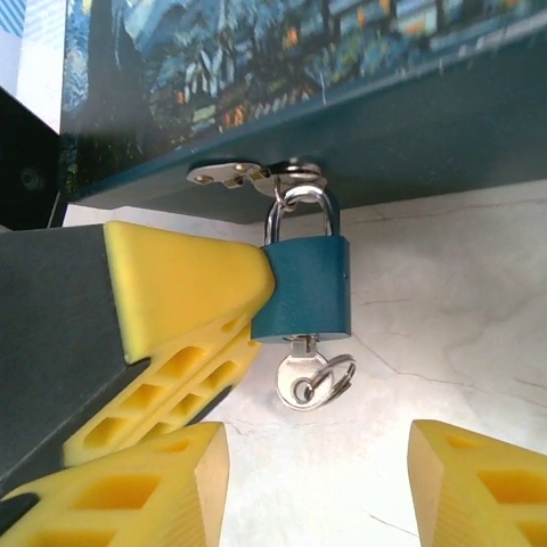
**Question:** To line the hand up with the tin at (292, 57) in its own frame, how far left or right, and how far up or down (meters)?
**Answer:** Move 0.004 m left and 0.072 m up.

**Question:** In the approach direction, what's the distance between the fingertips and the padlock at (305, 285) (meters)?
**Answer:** 0.026 m more.

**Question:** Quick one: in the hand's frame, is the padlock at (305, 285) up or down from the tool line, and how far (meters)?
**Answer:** The gripper should go 0.023 m up.

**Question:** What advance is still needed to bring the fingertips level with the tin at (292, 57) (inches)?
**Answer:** Close to 0.7 in.

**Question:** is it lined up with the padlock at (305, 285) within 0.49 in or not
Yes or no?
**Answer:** no

